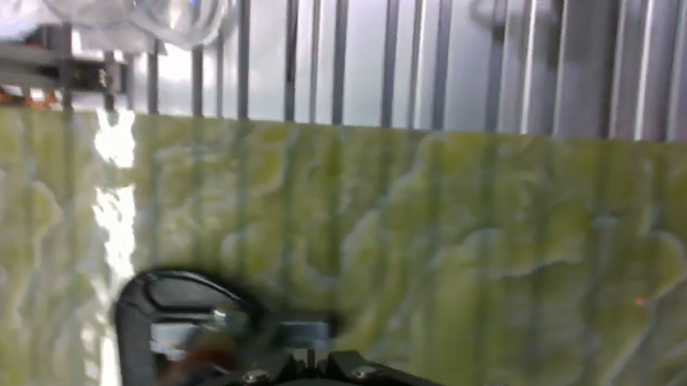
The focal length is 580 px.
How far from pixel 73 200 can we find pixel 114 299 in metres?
0.10

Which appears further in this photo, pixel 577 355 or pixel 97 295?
pixel 97 295

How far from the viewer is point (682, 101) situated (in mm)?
447

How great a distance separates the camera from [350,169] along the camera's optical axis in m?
0.48

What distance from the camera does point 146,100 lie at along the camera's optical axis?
1.604 feet

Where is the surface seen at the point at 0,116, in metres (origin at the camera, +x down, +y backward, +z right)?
(-0.068, -0.506, -0.305)

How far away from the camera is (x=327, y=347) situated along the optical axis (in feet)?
1.62

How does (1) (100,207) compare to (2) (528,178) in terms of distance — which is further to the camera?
(1) (100,207)

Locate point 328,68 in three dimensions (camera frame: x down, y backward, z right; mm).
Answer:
(-101, -471, -12)

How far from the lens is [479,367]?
49.3cm

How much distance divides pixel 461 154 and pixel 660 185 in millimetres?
152

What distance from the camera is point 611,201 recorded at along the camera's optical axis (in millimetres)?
462

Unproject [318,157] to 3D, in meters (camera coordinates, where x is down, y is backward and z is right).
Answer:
(-0.029, -0.482, -0.021)

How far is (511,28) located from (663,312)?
0.26 m

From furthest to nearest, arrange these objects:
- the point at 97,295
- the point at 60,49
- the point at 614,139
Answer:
the point at 97,295
the point at 60,49
the point at 614,139

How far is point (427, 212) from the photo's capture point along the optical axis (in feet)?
1.57

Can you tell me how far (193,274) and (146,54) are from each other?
18.9cm

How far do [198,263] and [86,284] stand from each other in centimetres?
11.0

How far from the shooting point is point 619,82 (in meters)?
0.45

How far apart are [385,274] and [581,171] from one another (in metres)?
0.18

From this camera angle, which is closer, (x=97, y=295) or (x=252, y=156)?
(x=252, y=156)

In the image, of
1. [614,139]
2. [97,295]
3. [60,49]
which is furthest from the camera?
[97,295]

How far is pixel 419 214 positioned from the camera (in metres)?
0.48
